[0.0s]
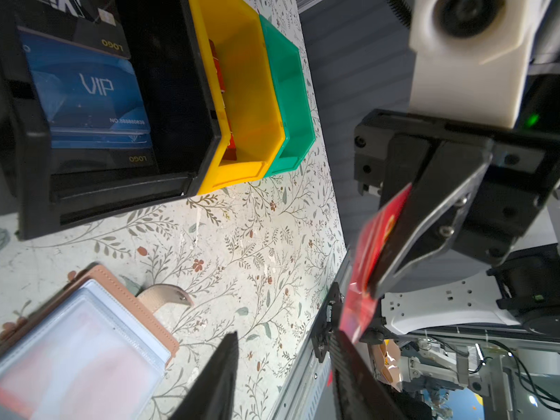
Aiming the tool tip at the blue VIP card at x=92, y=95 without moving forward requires 14 cm to the left and 8 cm up.
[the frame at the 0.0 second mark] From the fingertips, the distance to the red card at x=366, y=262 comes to 5 cm.
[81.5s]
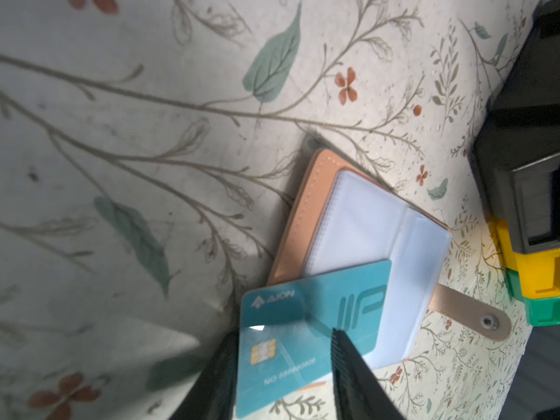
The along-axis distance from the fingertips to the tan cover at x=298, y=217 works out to 2 cm.
